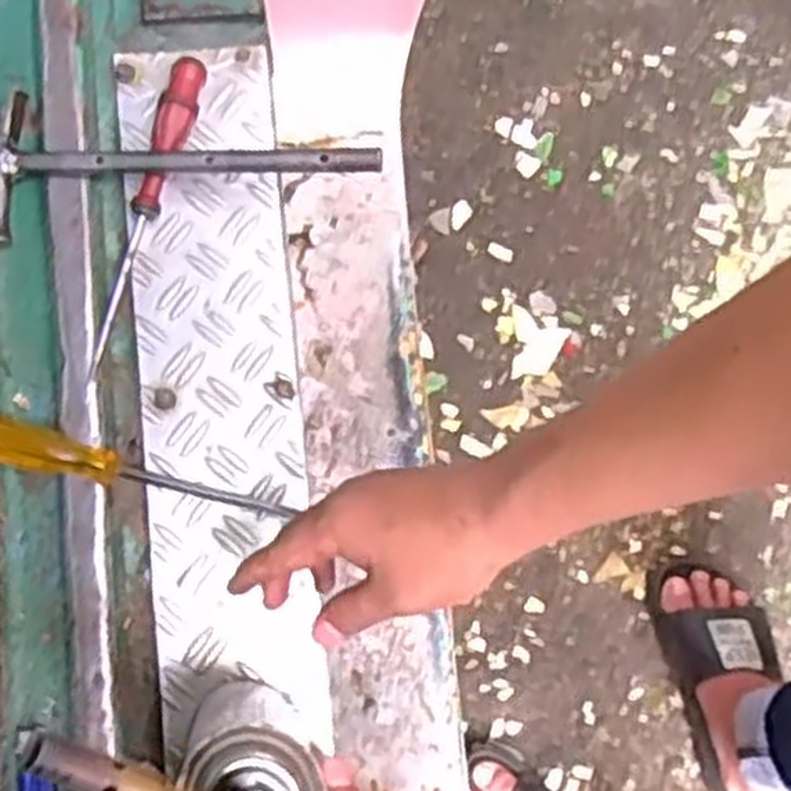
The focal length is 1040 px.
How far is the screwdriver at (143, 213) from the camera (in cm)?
67.6
